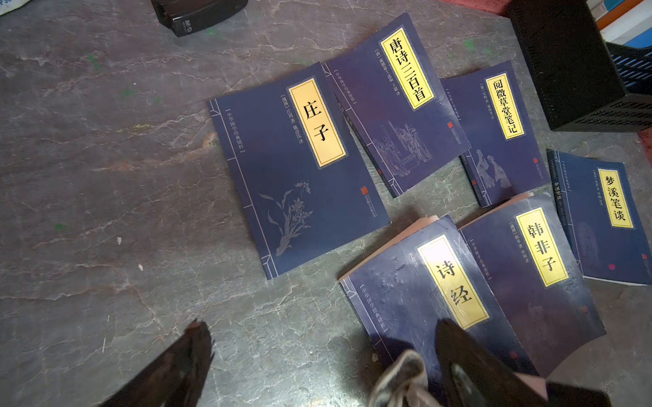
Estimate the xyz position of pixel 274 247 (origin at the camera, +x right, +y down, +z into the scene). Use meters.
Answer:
(-0.047, 0.042, 0.222)

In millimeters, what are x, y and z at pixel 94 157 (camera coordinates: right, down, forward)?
(-211, -39, 211)

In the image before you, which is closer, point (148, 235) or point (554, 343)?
point (148, 235)

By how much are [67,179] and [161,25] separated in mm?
183

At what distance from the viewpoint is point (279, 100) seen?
25.4 centimetres

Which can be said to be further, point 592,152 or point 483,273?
point 592,152

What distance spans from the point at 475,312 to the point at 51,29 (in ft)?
1.692

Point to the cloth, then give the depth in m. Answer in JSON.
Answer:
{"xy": [402, 381], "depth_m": 0.213}

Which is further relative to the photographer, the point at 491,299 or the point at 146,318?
the point at 491,299

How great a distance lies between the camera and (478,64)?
0.391m

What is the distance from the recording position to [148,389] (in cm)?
6.3

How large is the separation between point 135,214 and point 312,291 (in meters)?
0.178

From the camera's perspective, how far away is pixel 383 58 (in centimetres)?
30.1

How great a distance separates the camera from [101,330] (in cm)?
18.3

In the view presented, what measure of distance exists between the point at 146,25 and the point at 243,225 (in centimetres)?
23.8

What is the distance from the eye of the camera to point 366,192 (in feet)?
0.785

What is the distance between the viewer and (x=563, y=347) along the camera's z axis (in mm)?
283

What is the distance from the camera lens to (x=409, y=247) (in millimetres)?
253
